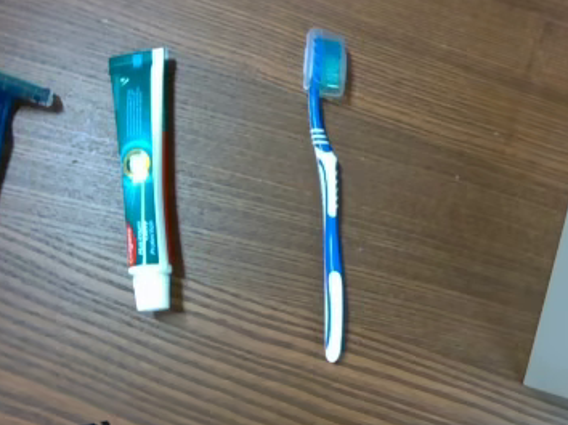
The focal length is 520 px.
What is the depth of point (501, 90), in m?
0.318
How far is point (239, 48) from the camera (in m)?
0.301
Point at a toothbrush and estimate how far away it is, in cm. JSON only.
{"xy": [326, 44], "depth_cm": 29.7}
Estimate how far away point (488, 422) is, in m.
0.297
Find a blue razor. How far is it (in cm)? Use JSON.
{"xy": [13, 90], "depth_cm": 27.6}
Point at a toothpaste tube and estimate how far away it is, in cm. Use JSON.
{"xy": [133, 68], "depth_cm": 28.4}
